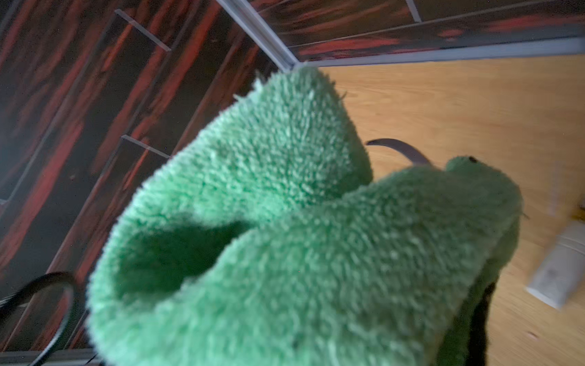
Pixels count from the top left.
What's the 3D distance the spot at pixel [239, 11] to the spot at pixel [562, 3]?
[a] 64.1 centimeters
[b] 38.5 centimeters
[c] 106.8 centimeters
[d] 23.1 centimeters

a

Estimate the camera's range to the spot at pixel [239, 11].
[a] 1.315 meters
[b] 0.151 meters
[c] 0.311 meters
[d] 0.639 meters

d

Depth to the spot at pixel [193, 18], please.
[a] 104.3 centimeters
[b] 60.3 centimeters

b

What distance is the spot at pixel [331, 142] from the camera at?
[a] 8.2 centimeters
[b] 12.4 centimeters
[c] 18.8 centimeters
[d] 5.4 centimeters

d

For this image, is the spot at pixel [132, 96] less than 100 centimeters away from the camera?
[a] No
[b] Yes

b

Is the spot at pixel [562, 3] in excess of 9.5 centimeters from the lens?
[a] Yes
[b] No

a

